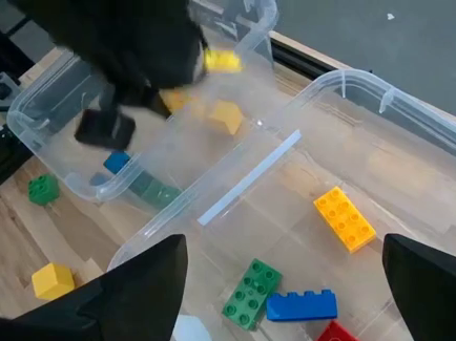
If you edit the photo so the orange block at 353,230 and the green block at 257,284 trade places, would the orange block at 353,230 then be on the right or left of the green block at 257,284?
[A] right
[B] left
[B] left
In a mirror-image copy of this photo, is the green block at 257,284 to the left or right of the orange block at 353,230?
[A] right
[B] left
[A] right
